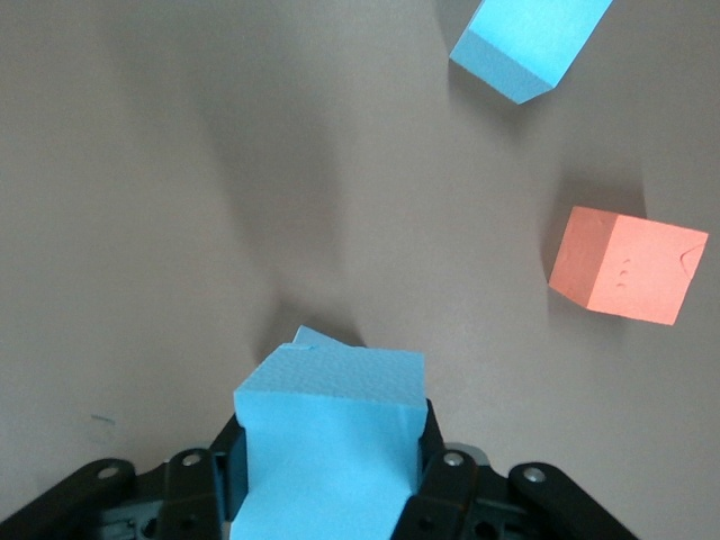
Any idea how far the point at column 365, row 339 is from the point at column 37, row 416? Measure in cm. ~27.6 centimeters.
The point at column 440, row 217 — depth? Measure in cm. ~32.1 centimeters.
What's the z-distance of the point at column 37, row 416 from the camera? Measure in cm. ~35.4 centimeters.
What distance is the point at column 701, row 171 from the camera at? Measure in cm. ~31.5 centimeters.
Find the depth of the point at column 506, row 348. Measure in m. ~0.345 meters.
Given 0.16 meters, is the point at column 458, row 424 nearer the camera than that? No.
